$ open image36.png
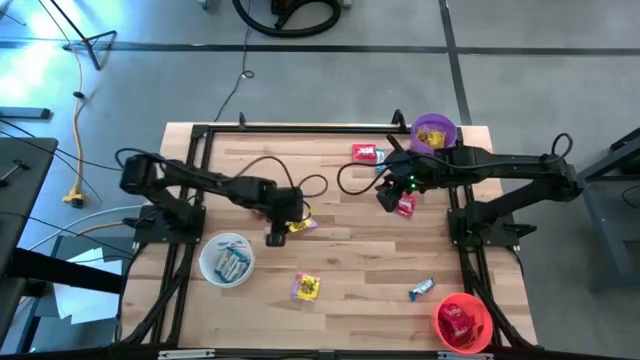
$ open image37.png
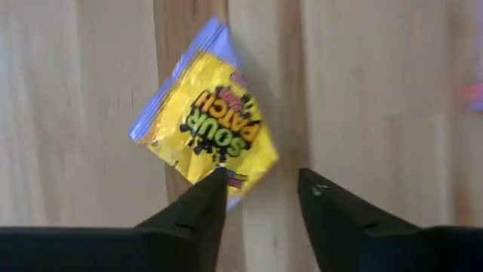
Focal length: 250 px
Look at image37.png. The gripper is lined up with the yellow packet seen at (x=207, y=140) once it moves 2.9 centimeters left and 1.0 centimeters up.
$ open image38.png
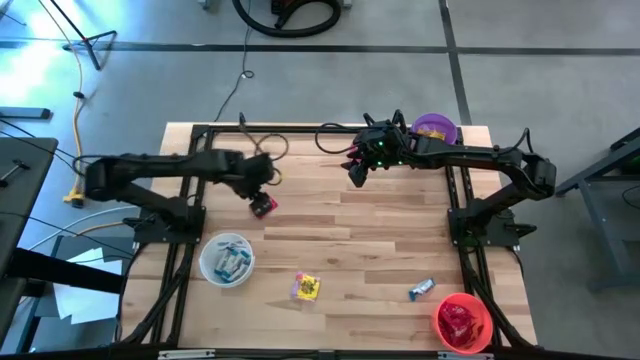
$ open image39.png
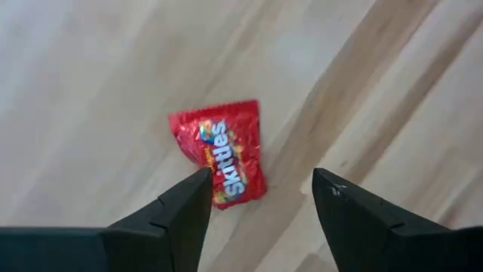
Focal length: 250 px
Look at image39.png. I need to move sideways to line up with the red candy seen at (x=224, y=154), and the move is 2.4 centimeters left.
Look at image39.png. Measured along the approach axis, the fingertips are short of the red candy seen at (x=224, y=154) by 7.3 centimeters.
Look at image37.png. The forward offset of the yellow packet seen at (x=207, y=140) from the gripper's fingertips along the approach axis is 2.6 centimeters.
